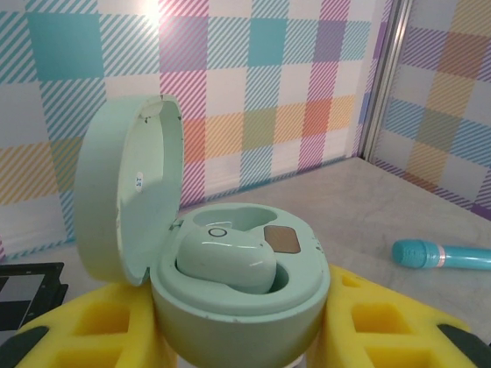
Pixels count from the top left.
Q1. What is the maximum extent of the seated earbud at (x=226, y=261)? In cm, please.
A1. close to 2.0 cm

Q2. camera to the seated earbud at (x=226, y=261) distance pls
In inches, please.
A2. I'd say 2.6 in.

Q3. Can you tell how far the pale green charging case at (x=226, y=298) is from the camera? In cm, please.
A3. Roughly 6.0 cm from the viewpoint.

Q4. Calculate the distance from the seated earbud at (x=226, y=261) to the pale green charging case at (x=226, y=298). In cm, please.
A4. About 0.7 cm.

